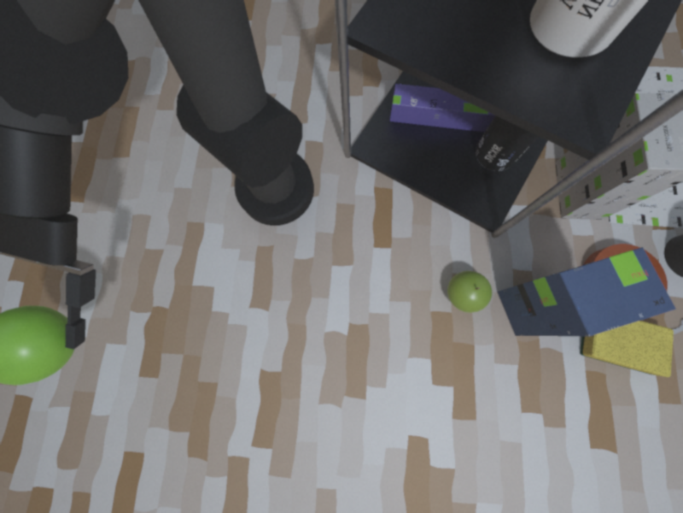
<question>What depth does the camera see the box at column 587, row 297 at?</question>
<answer>approx. 34.1 cm</answer>
<question>Depth of the surface at column 511, row 315 from the viewer?</question>
<answer>approx. 48.0 cm</answer>
<question>Compared with the sponge at column 633, row 347, is the surface at column 373, row 64 farther from the camera?</question>
<answer>yes</answer>
<question>Do you think the surface at column 364, row 213 or the surface at column 440, row 421 is closer to the camera?</question>
<answer>the surface at column 440, row 421</answer>
<question>nearer the camera? the surface at column 674, row 203 or the surface at column 58, row 203</question>
<answer>the surface at column 58, row 203</answer>
<question>Please compute the straight-line distance between the box at column 587, row 297 and the surface at column 440, row 421.</question>
<answer>approx. 25.6 cm</answer>
<question>Now find how far the sponge at column 633, row 347 is from the surface at column 674, row 203.</question>
<answer>approx. 25.6 cm</answer>
